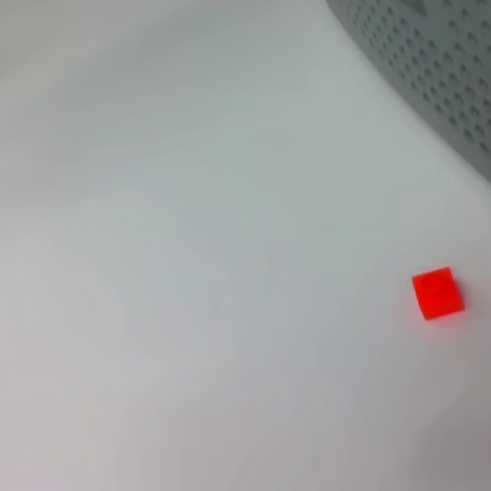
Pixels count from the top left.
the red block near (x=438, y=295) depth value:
323 mm
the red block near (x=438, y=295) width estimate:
16 mm
